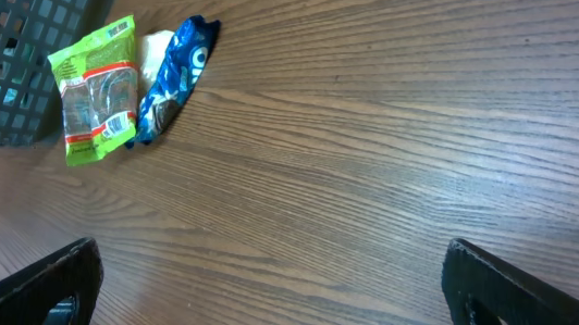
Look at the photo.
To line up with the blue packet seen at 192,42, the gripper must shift left.
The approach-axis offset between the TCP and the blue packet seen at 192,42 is 0.357 meters.
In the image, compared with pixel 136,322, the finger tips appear higher.
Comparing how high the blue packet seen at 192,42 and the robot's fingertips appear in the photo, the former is higher.
